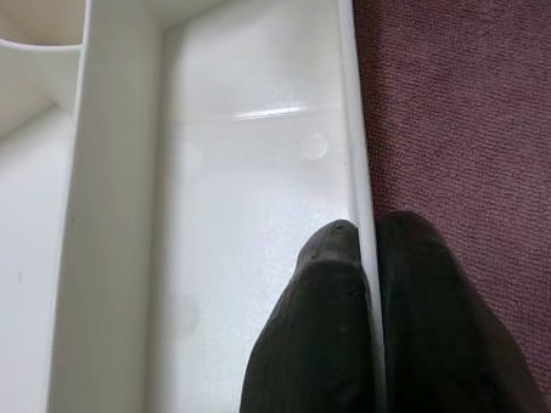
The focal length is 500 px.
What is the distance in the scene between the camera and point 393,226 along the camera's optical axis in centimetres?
8.7

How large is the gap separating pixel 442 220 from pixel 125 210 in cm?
8.6

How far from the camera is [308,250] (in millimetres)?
99

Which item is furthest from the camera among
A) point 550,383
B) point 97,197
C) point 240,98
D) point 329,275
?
point 240,98

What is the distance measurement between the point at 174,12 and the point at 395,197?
3.97 inches

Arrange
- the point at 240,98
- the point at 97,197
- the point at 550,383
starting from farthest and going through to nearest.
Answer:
the point at 240,98, the point at 97,197, the point at 550,383

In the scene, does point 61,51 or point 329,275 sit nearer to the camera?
point 329,275

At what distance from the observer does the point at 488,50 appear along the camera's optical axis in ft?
0.447

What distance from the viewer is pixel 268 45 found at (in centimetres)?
16.2

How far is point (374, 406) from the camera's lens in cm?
6.1

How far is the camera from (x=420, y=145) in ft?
0.438

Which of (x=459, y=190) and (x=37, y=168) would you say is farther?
(x=37, y=168)

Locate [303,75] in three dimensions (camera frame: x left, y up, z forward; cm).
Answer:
(-0.9, 4.0, 15.3)

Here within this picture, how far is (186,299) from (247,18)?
9.4cm

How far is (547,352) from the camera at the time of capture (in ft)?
0.358

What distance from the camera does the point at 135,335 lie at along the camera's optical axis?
0.443 feet

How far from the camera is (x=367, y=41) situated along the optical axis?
149 mm

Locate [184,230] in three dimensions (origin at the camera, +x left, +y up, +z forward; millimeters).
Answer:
(26, -7, 149)

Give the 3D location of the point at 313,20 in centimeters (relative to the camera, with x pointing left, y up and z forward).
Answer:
(-1.2, 5.9, 15.7)

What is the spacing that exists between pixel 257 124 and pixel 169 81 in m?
0.036

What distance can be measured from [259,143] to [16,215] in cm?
8.4

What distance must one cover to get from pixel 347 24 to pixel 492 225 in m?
0.063

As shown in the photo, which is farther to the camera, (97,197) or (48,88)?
(48,88)
